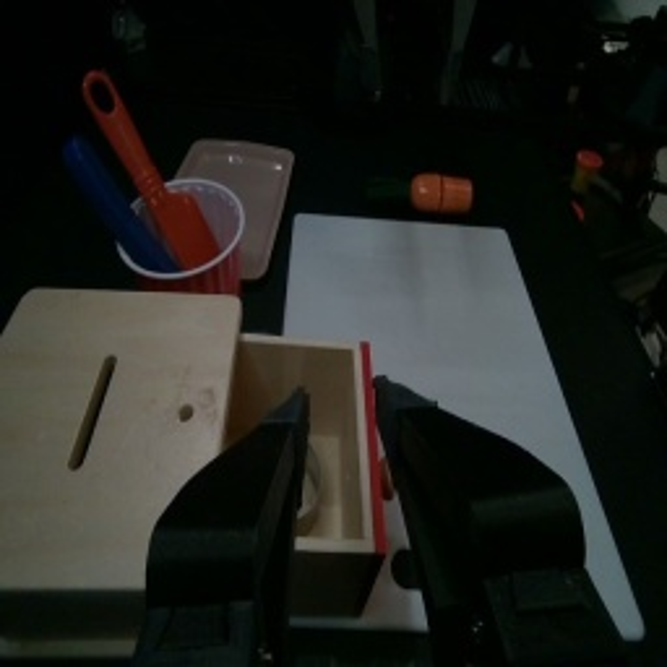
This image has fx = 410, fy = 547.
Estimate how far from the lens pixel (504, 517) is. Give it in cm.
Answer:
Around 7.2 centimeters.
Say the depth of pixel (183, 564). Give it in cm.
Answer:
It's about 6.9 centimeters away.
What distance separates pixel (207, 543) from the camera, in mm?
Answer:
It's roughly 70 millimeters from the lens.
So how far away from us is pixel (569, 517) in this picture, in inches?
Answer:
Depth: 2.8 inches.
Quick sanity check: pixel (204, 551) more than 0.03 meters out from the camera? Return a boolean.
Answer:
True
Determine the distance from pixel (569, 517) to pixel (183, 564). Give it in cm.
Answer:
I'd say 6.8 centimeters.
